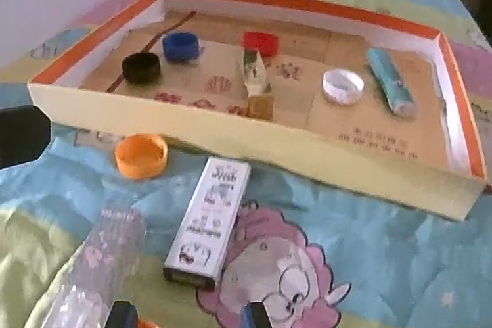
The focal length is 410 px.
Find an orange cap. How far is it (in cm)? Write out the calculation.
Pixel: (138, 154)
Edge pixels: (115, 160), (168, 152)
Apparent size = sqrt((168 - 115)**2 + (160 - 152)**2) = 54 px
Real size ~ 3.2 cm
Distance = focal length * real size / apparent size = 410 * 3.2 / 54 = 24.3 cm
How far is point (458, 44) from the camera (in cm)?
36.8
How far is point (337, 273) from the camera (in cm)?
18.3
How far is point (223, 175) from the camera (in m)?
0.217
